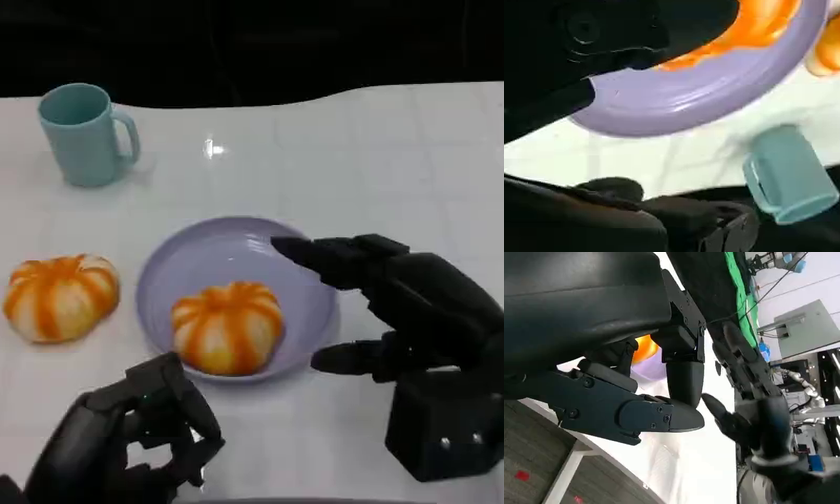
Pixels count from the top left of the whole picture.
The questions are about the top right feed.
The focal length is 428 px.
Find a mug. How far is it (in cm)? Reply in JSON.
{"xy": [790, 173], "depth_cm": 46.5}
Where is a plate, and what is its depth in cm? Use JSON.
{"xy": [687, 96], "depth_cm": 35.8}
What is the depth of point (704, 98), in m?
0.36
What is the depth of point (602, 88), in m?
0.31
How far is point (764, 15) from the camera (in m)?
0.24
